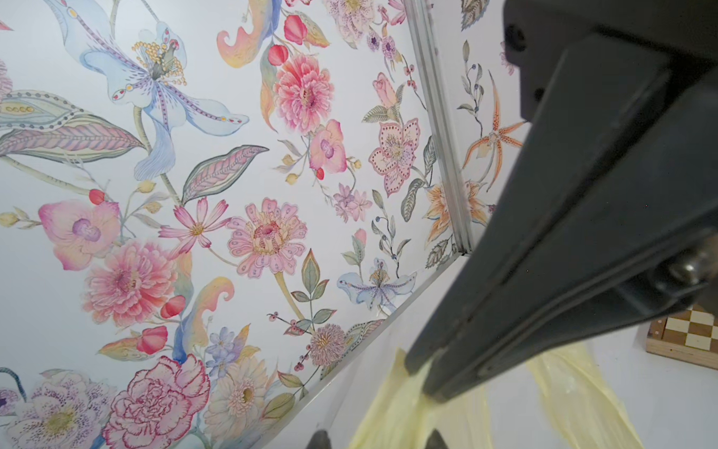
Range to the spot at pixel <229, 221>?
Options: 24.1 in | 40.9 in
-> 24.1 in
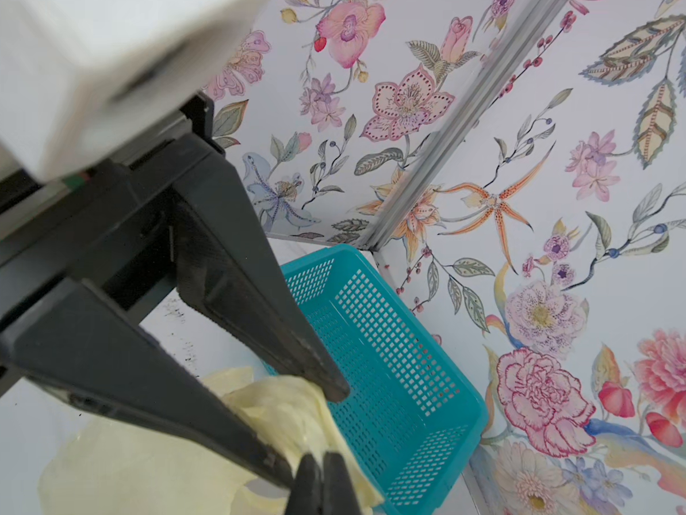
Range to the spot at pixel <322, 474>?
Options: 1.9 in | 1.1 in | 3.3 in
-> 3.3 in
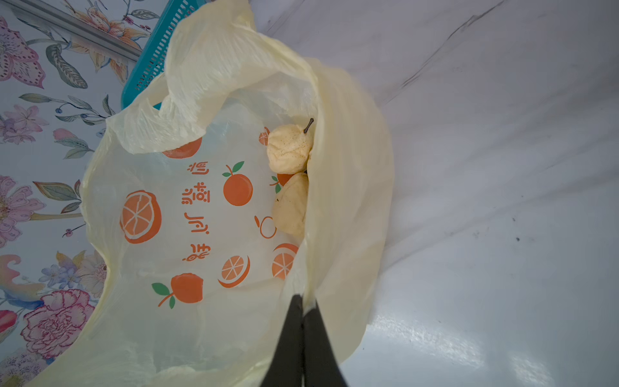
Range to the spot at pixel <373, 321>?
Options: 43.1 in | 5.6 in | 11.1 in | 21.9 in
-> 11.1 in
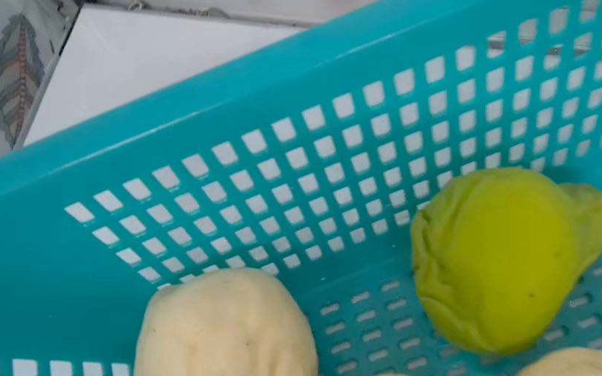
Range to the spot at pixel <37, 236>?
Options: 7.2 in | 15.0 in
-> 7.2 in
